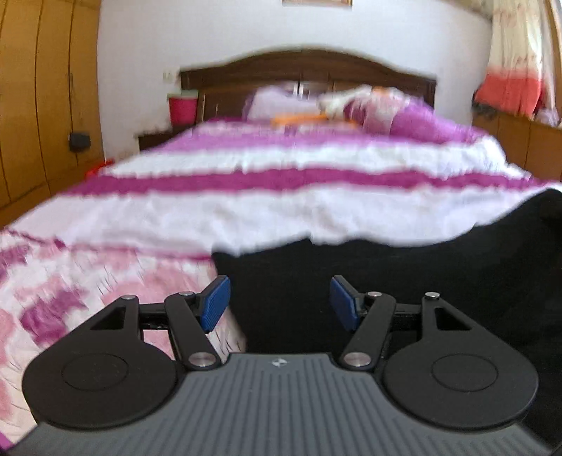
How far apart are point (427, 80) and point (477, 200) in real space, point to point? approximately 194.7 cm
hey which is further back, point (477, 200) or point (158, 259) point (477, 200)
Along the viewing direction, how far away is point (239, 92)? approximately 178.2 cm
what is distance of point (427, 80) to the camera approximately 171.9 cm
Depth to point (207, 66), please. approximately 176.2 cm
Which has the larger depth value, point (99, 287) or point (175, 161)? point (175, 161)
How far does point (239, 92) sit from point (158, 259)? approximately 181.7 cm
